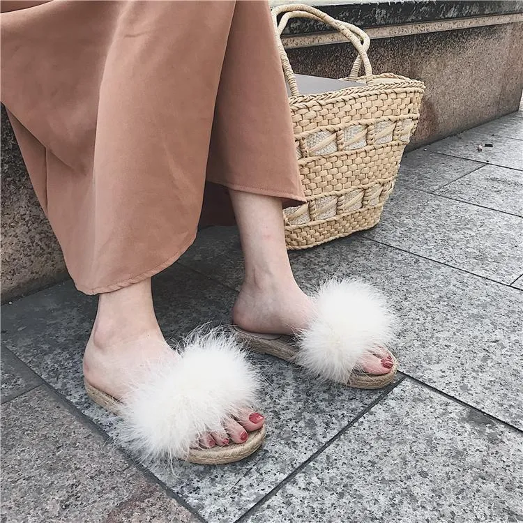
**Question:** Tell me how far into the scene the woven straw basket bag at pixel (345, 140) sits, measured from the camera. (Unit: m)
**Answer:** 1.49

**Question:** What would the woven straw basket bag at pixel (345, 140) measure tip to tip? (Unit: m)
**Answer:** 0.38

